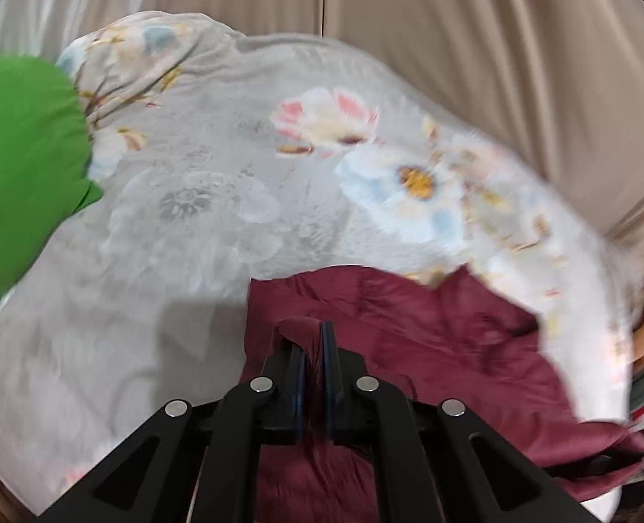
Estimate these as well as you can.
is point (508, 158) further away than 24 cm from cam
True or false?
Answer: true
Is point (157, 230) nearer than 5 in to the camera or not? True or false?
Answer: false
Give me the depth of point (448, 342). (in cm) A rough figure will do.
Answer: about 28 cm
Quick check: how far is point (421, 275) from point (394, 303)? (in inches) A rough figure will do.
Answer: about 3 in
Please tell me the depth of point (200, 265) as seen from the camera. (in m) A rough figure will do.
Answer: about 0.27 m
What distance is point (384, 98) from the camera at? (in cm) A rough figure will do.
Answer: about 49 cm
